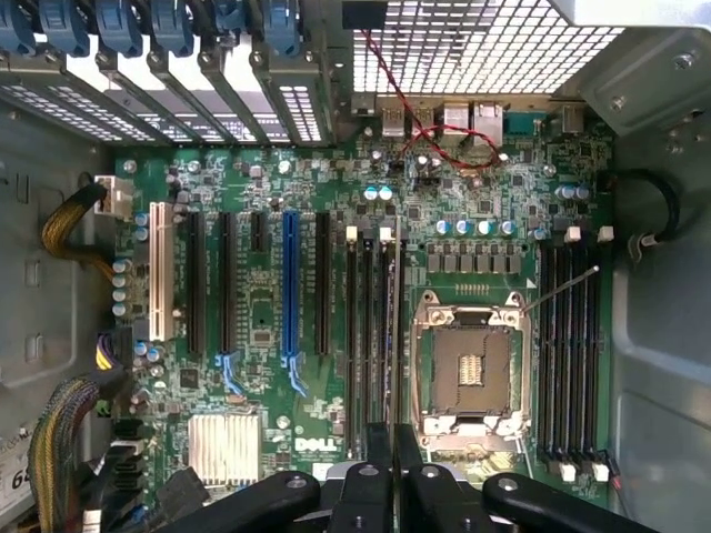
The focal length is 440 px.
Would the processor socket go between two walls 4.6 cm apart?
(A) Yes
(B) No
B
